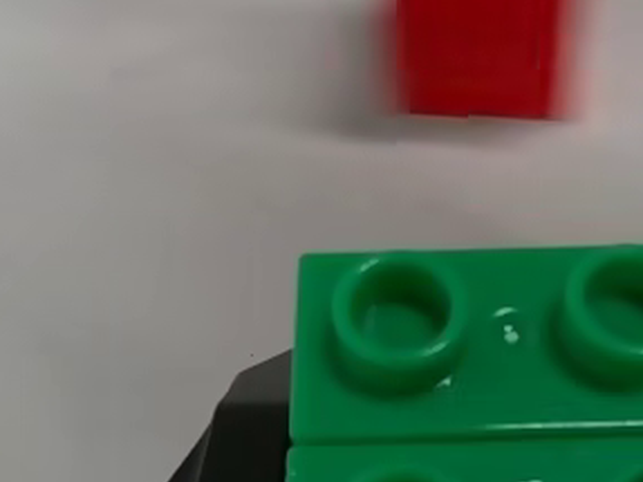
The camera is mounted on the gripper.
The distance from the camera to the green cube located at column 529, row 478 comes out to six centimetres.
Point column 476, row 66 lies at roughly fourteen centimetres from the camera.
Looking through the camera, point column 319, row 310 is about seven centimetres away.
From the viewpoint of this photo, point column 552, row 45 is fourteen centimetres away.
